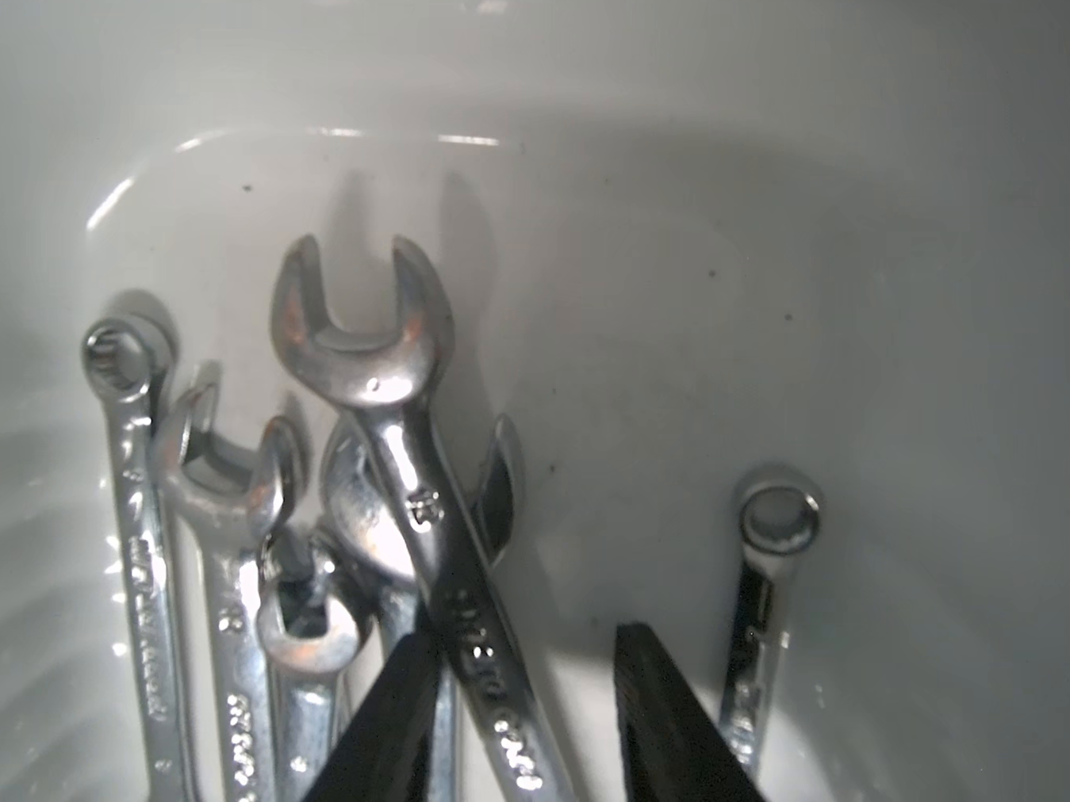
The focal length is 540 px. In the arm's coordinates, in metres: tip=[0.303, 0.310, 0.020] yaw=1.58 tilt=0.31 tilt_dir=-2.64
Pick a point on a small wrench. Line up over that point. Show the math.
Small wrench: at (317, 615)
Going straight down, the gripper lands at: (514, 646)
Gap right in the picture ≈ -0.037 m
Gap up in the picture ≈ 0.001 m
Picture right, in the arm's axes = (cos(yaw), sin(yaw)) = (cos(1.58), sin(1.58)) = (-0.009, 1.000)
Picture up, in the arm's axes = (-sin(yaw), cos(yaw)) = (-1.000, -0.009)
Move = gap right * picture right + gap up * picture up = -0.037 * (-0.009, 1.000) + 0.001 * (-1.000, -0.009) = (-0.001, -0.037) m
Target = tip + move = (0.303, 0.310) + (-0.001, -0.037) = (0.302, 0.273) m
Length of the move = sqrt((-0.001)^2 + (-0.037)^2) = 0.037 m
Lined up to begin with (within 0.02 m)? 0.037 >= 0.02, so no
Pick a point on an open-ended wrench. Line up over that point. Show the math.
Open-ended wrench: at (232, 499)
Going straight down, the gripper lands at: (514, 646)
Gap right in the picture ≈ -0.052 m
Gap up in the picture ≈ 0.021 m
Picture right, in the arm's axes = (cos(yaw), sin(yaw)) = (cos(1.58), sin(1.58)) = (-0.009, 1.000)
Picture up, in the arm's axes = (-sin(yaw), cos(yaw)) = (-1.000, -0.009)
Move = gap right * picture right + gap up * picture up = -0.052 * (-0.009, 1.000) + 0.021 * (-1.000, -0.009) = (-0.021, -0.052) m
Target = tip + move = (0.303, 0.310) + (-0.021, -0.052) = (0.282, 0.258) m
Length of the move = sqrt((-0.021)^2 + (-0.052)^2) = 0.056 m
Lined up to begin with (within 0.02 m)? 0.056 >= 0.02, so no
